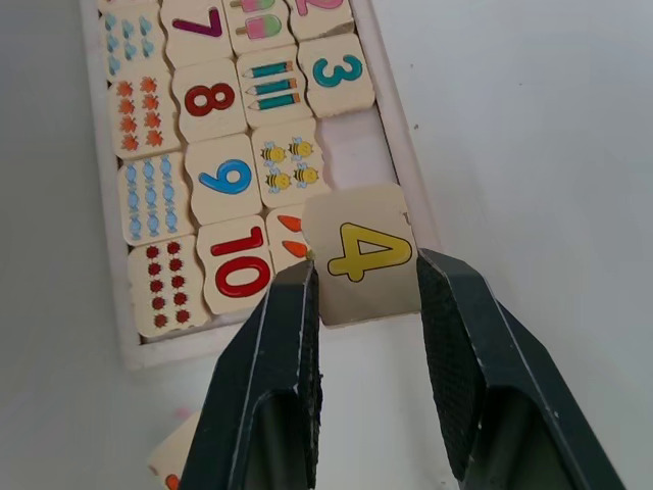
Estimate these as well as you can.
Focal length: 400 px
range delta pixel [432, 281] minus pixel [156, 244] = -2.8 inches
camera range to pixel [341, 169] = 6.5 inches
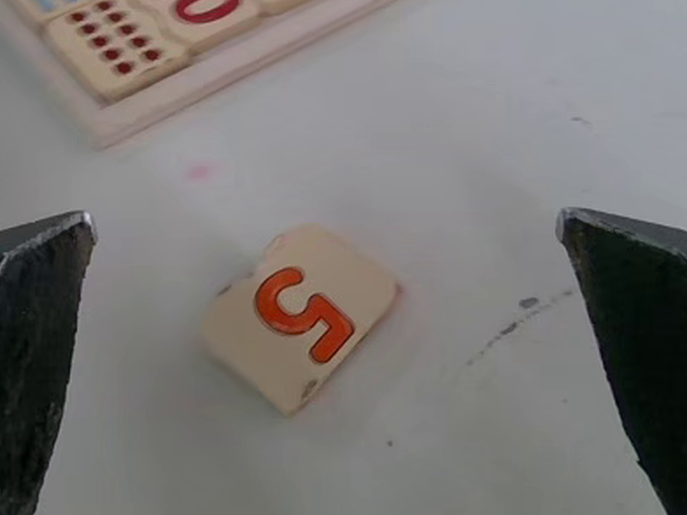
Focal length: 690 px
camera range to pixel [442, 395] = 5.4 inches
